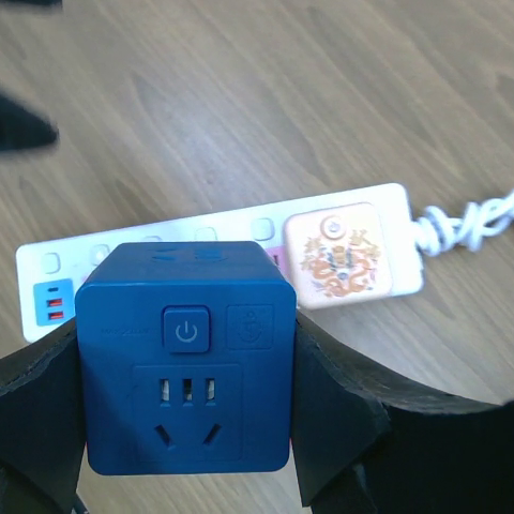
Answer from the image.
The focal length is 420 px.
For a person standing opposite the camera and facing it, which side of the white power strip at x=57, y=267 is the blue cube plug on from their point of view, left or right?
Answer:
left
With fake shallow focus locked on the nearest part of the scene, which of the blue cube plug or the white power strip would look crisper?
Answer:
the blue cube plug
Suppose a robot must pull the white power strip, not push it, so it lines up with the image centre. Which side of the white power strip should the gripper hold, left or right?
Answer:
right
